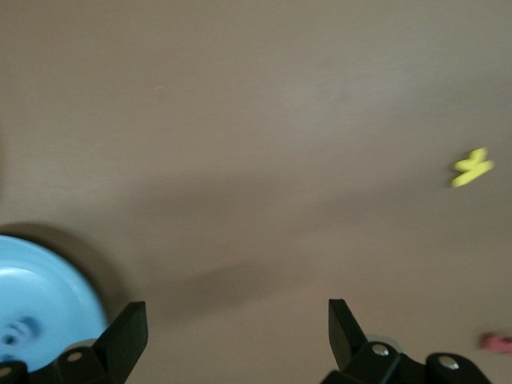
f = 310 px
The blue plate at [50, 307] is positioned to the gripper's left.
